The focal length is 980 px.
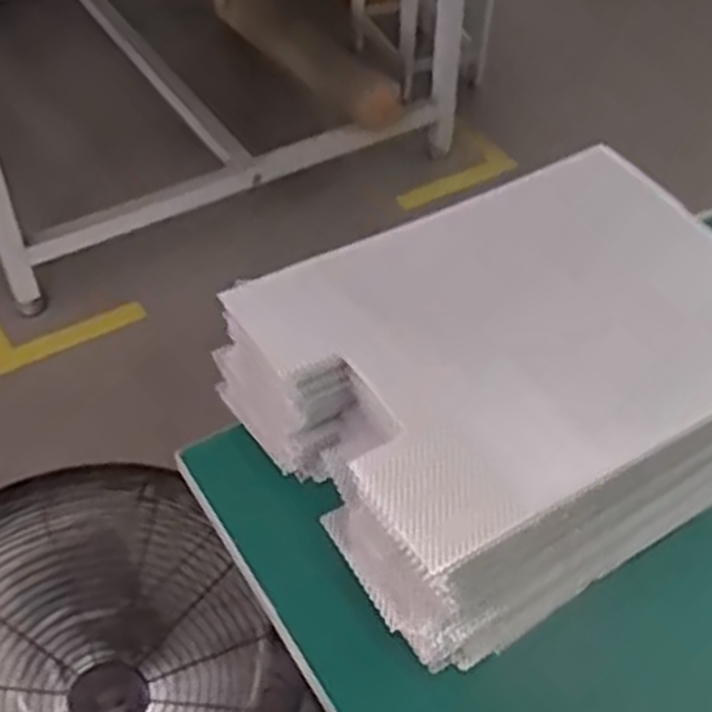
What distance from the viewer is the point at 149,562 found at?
1.052 m

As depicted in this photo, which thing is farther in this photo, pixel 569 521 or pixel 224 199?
pixel 224 199

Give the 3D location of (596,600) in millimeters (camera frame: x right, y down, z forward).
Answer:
(161, 164, 645)

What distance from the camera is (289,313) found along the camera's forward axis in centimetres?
63.1

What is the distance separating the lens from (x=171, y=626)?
105.3 cm

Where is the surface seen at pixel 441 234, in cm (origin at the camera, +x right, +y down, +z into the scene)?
(5.9, -8.3, 67.0)

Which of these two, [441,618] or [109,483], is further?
[109,483]

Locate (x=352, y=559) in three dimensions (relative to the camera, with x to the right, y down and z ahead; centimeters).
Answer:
(-0.2, 12.1, 58.4)

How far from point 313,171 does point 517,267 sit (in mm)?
1233

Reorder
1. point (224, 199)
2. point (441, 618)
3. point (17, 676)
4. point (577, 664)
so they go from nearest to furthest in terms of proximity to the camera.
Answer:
point (441, 618)
point (577, 664)
point (17, 676)
point (224, 199)

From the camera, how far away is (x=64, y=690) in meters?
1.019

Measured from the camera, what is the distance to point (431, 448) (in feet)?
1.851

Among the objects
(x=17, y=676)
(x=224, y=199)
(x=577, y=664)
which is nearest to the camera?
(x=577, y=664)

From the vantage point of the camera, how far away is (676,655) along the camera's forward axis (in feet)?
2.135

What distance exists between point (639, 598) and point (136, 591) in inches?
23.06

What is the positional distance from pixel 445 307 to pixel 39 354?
1.256 meters

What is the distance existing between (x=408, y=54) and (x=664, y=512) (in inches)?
69.34

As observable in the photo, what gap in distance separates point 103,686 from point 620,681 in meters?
0.585

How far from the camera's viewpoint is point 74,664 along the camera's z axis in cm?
102.3

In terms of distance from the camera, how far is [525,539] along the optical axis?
1.768ft

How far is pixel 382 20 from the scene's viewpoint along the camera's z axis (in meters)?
2.442

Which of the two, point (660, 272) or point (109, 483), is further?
point (109, 483)

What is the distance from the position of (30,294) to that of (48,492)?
30.82 inches
